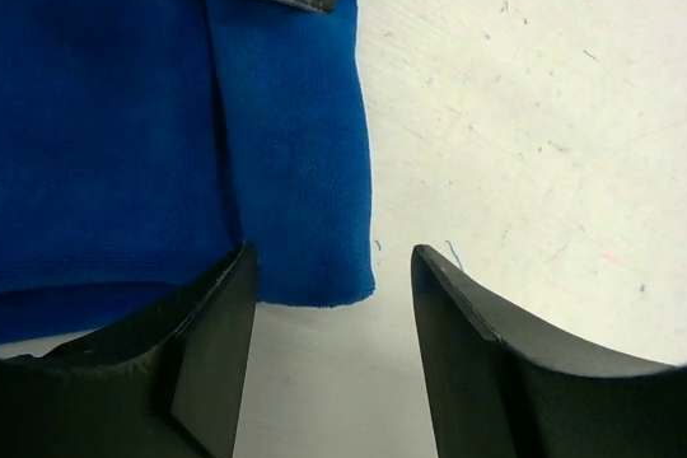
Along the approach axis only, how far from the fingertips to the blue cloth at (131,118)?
The blue cloth is 55 mm ahead.

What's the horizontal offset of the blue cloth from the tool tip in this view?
About 73 mm left.

